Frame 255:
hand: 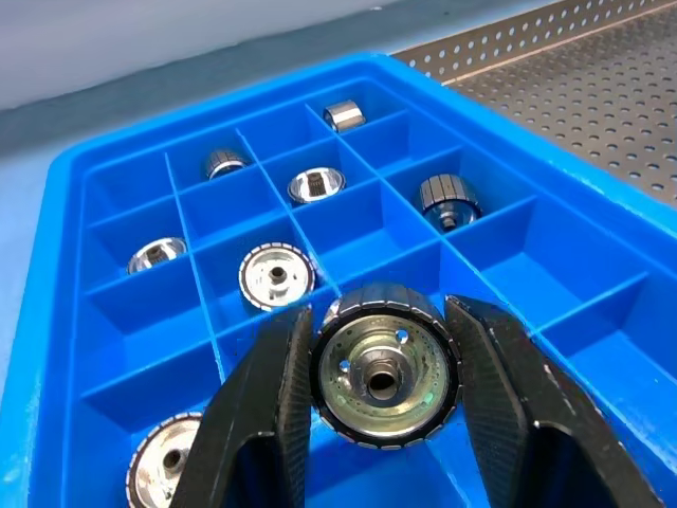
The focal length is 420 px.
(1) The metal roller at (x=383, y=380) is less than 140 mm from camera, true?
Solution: Yep.
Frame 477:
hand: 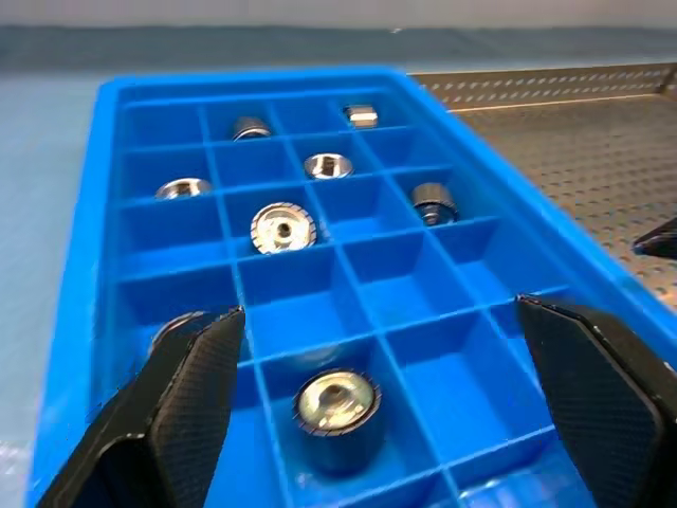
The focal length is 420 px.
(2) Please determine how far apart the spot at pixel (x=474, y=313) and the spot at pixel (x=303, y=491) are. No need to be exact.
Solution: About 102 mm apart.
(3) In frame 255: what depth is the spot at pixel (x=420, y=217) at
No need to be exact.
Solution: 190 mm or so.
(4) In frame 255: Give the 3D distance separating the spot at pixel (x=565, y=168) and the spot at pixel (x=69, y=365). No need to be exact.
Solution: The distance is about 196 mm.
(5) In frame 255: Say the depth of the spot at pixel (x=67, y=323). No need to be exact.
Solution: The depth is 154 mm.
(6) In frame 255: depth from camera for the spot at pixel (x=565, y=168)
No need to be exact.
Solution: It's about 166 mm away.
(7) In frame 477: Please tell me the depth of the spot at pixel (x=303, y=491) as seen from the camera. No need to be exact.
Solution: I'd estimate 159 mm.
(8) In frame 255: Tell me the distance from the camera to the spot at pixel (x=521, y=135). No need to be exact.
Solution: About 189 mm from the camera.
